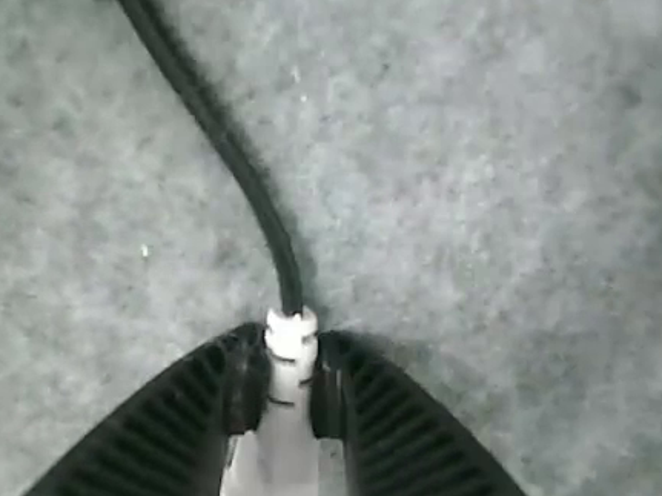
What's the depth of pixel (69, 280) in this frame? approximately 111 mm
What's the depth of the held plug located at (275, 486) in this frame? approximately 122 mm
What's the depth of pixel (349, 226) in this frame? approximately 110 mm
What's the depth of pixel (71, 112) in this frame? approximately 100 mm
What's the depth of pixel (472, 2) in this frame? approximately 97 mm
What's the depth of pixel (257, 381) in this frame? approximately 111 mm
